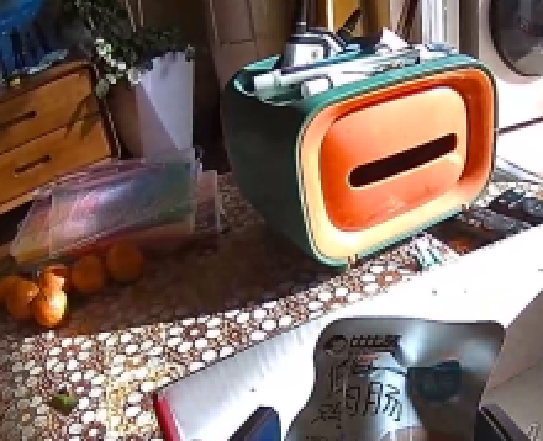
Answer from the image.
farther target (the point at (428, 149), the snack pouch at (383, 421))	the point at (428, 149)
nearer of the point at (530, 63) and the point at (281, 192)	the point at (281, 192)
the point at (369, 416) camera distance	133 millimeters
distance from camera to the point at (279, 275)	441 millimeters
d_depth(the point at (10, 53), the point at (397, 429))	1534 millimeters
